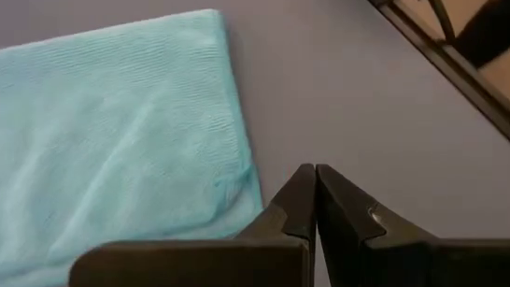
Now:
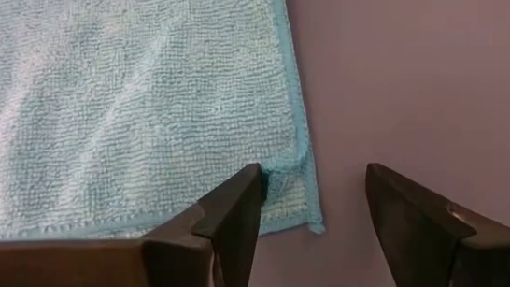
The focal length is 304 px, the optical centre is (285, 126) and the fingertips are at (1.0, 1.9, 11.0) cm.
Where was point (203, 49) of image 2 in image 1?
[177, 112]
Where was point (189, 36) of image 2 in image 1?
[167, 104]
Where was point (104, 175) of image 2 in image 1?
[102, 206]
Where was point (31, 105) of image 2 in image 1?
[45, 161]
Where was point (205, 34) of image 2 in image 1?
[178, 101]
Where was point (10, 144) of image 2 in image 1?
[27, 192]
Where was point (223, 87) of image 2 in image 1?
[192, 136]
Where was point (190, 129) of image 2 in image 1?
[169, 166]
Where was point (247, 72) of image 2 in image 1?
[209, 125]
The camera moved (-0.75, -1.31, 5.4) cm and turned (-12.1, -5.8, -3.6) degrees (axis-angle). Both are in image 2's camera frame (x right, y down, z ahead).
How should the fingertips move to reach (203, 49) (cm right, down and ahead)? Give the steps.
Match in image 1: (177, 112)
Lens distortion: small
Without the rotation = (177, 112) rotated by (12.1, 5.8, 3.6) degrees = (211, 42)
Disparity in x = 211 - 203 = 8 px, too small to triangulate
Estimated depth ~ 13.2 cm
Right of the camera = (x - centre x) * depth / focal length = (203 - 285) * 13.2 / 304 = -3.6 cm
Down from the camera = (y - centre y) * depth / focal length = (49 - 126) * 13.2 / 304 = -3.3 cm
From the fingertips = (right, down, depth) - fingertips = (-3.6, -3.3, 13.2) - (1.0, 1.9, 11.0) = (-4.6, -5.2, 2.2) cm
Between the fingers? no
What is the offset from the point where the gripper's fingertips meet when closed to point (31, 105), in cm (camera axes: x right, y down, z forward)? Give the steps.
Match in image 1: (45, 161)
Lens distortion: small
Without the rotation = (45, 161) rotated by (12.1, 5.8, 3.6) degrees = (91, 83)
Disparity in x = 91 - 31 = 60 px
Pixels from centre = 91 - 285 = -194 px
Depth = (focal length * move right - pixels from centre * move ahead) / disparity = (304 * (-0.75) - (-194) * 5.4) / 60 = (-228 - (-1047.6)) / 60 = 819.6 / 60 = 13.7 cm
Right of the camera ~ -11.7 cm
Down from the camera ~ -1.0 cm
From the fingertips = (right, down, depth) - fingertips = (-11.7, -1.0, 13.7) - (1.0, 1.9, 11.0) = (-12.7, -2.9, 2.7) cm
Between the fingers? no
